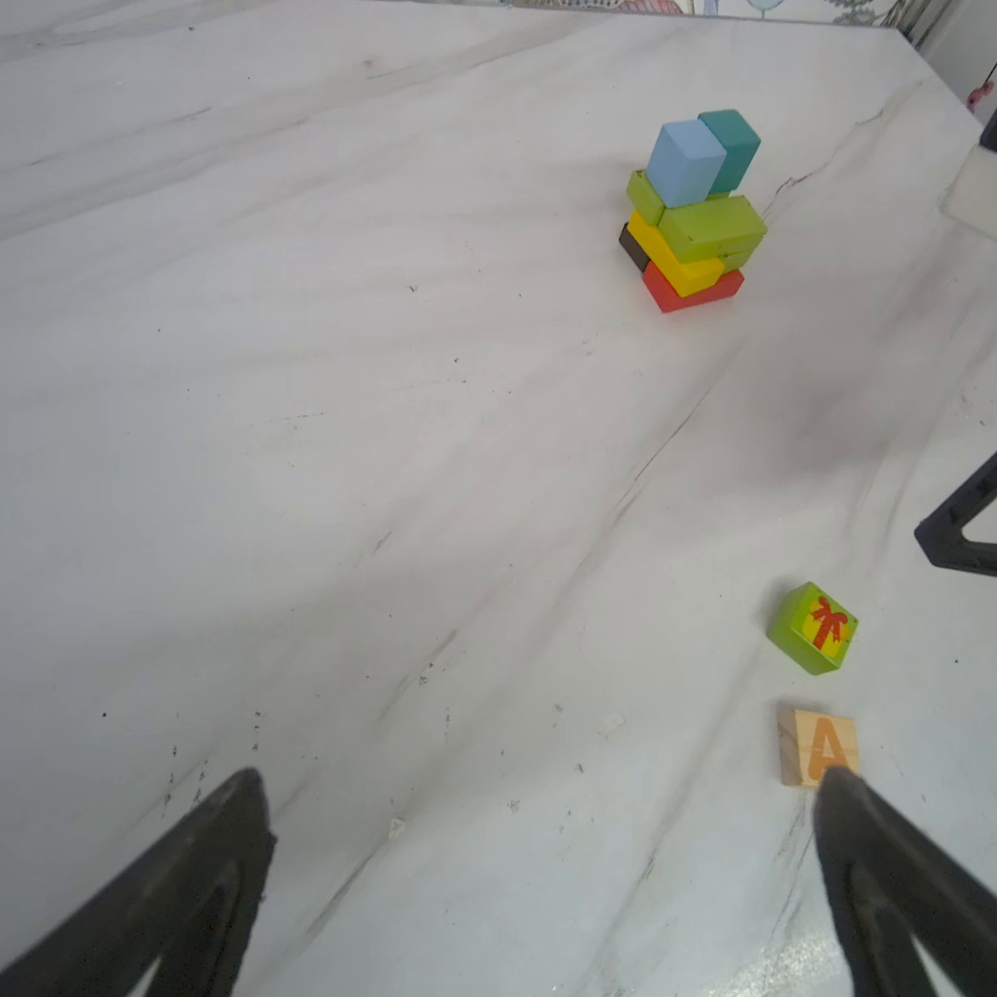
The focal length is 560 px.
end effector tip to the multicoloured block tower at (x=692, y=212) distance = 329 mm
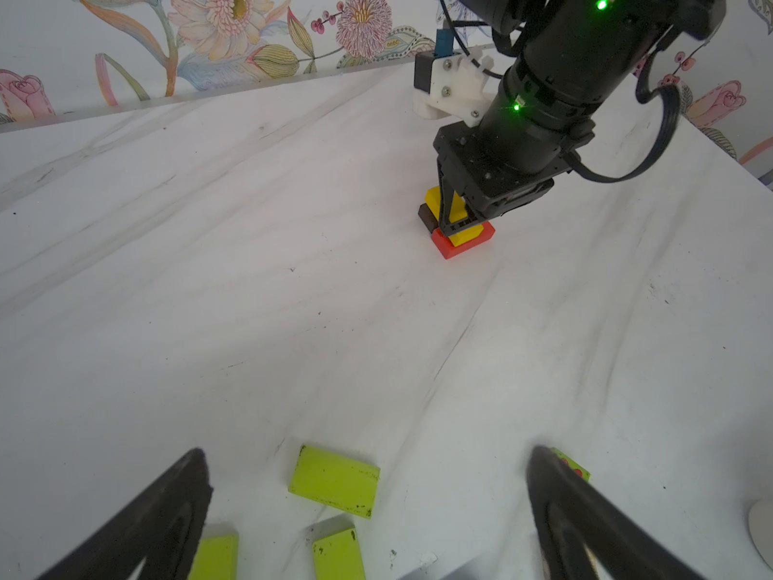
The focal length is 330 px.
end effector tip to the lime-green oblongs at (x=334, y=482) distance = 160 mm
